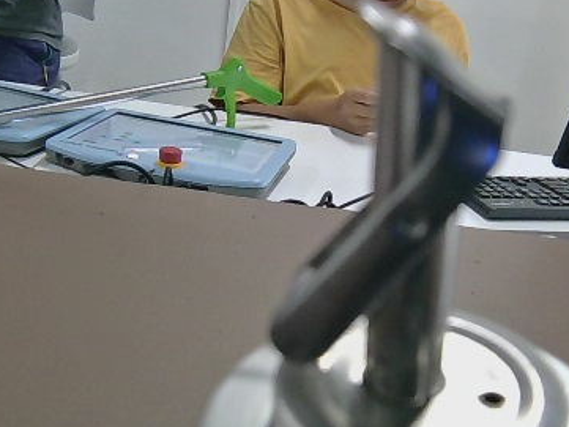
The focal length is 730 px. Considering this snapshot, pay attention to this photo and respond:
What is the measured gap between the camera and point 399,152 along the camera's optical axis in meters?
0.127

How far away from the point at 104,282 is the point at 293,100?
100.2cm

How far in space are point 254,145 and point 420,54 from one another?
94.5 cm

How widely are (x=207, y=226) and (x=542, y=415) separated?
1.523 ft

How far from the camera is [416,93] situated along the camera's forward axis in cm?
12.3

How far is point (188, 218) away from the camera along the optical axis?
599 mm

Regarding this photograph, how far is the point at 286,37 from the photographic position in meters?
1.446

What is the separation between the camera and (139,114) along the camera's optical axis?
1.119 metres

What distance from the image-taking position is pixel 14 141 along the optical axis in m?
0.949

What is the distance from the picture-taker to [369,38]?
4.760 ft

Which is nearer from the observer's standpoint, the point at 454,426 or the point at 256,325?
the point at 454,426

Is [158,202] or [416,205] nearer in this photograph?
[416,205]

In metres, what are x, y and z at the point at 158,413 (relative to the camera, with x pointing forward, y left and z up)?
(0.362, 0.063, -0.100)

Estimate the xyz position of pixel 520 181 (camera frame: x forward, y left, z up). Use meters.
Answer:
(1.098, -0.359, 0.048)

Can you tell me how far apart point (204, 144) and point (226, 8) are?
1.513 meters

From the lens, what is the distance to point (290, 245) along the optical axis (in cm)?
57.5

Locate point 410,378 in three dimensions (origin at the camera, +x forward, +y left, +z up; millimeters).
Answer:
(140, -25, -32)

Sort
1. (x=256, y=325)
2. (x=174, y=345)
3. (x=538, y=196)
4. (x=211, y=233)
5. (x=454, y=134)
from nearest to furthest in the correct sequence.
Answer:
(x=454, y=134) < (x=174, y=345) < (x=256, y=325) < (x=211, y=233) < (x=538, y=196)

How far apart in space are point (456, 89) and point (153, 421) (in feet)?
0.920

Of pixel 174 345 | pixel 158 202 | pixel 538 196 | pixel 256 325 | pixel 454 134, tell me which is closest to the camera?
pixel 454 134

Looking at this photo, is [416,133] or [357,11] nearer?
[416,133]

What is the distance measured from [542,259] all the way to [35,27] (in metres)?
1.302

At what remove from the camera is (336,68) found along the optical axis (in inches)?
56.43
